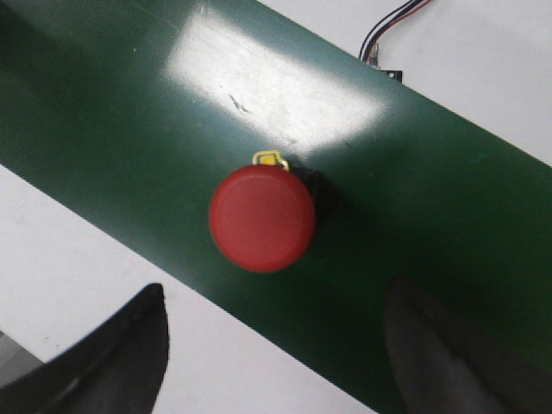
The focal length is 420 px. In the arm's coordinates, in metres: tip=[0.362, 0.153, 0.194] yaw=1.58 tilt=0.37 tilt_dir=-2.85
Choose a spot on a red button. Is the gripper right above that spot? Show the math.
Red button: pixel (261, 210)
Spot straight below the gripper: (304, 257)
Gap right in the picture ≈ -0.009 m
Gap up in the picture ≈ 0.027 m
Picture right, in the arm's axes = (cos(yaw), sin(yaw)) = (cos(1.58), sin(1.58)) = (-0.009, 1.000)
Picture up, in the arm's axes = (-sin(yaw), cos(yaw)) = (-1.000, -0.009)
Move = gap right × picture right + gap up × picture up = -0.009 × (-0.009, 1.000) + 0.027 × (-1.000, -0.009) = (-0.027, -0.009) m
Goal = tip + move = (0.362, 0.153) + (-0.027, -0.009) = (0.335, 0.144) m
Distance to move = √((-0.027)² + (-0.009)²) = 0.028 m
Lined up (within 0.02 m)? 0.028 ≥ 0.02, so no
